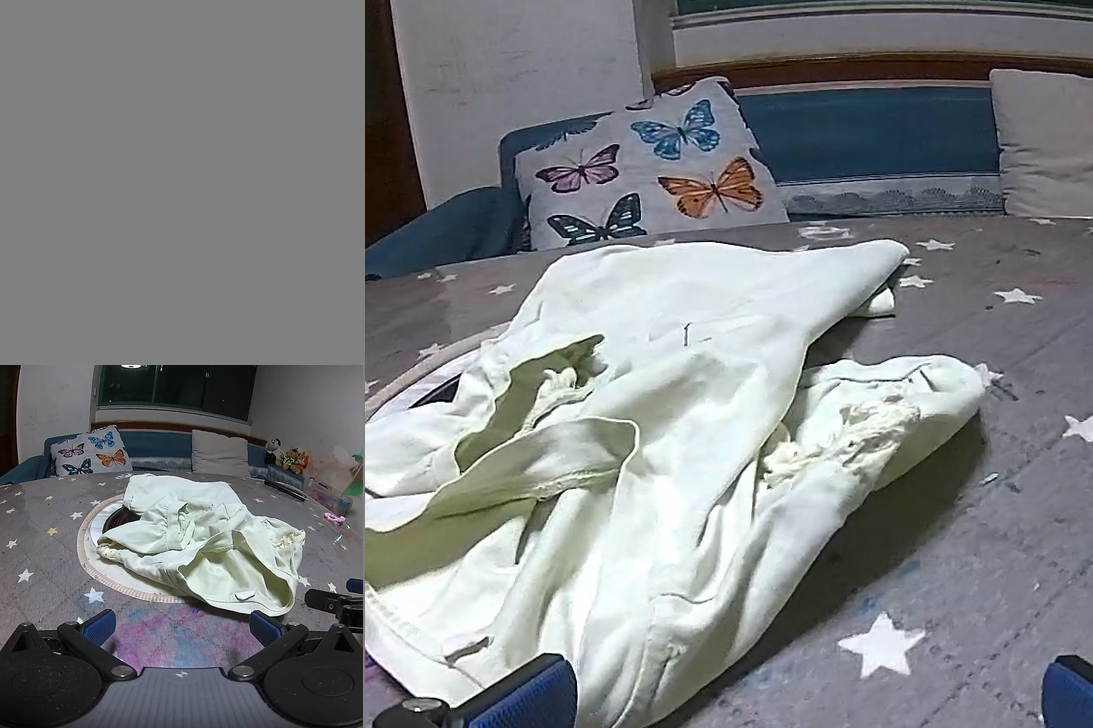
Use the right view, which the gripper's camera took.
<question>Which sits further from the lens, the spot at pixel (1076, 717) or the spot at pixel (673, 56)?</question>
<answer>The spot at pixel (673, 56).</answer>
<question>Please report the distance between the lens and the spot at pixel (552, 53). (Unit: m) Roughly is fine.</question>
<answer>2.0 meters.</answer>
<question>From this vantage point, how far off is the spot at pixel (392, 172) (m)? Roughly is fine.</question>
<answer>2.3 meters.</answer>
<question>What's the depth of the spot at pixel (539, 417) in this frame (m)? Roughly is fine.</question>
<answer>0.3 meters.</answer>
<question>Tell me the distance from the viewpoint to the spot at pixel (753, 191). (Unit: m) Roughly is fine.</question>
<answer>1.7 meters.</answer>
<question>How far off is the spot at pixel (417, 261) from whoever took this picture (m)? Roughly is fine.</question>
<answer>1.6 meters.</answer>
<question>How far off is the spot at pixel (552, 53) from the spot at pixel (417, 261) (m)? Roughly is fine.</question>
<answer>0.8 meters.</answer>
<question>Length of the straight line joining the spot at pixel (392, 172) and the spot at pixel (539, 417) (m)? Roughly is fine.</question>
<answer>2.3 meters.</answer>
